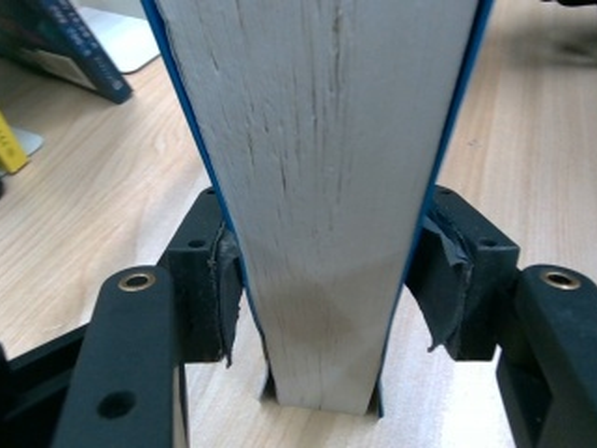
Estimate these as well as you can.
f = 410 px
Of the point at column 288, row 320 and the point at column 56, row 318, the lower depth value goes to the point at column 288, row 320.
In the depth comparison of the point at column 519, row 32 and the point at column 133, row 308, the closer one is the point at column 133, row 308.
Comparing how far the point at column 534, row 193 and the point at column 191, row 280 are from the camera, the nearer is the point at column 191, row 280.
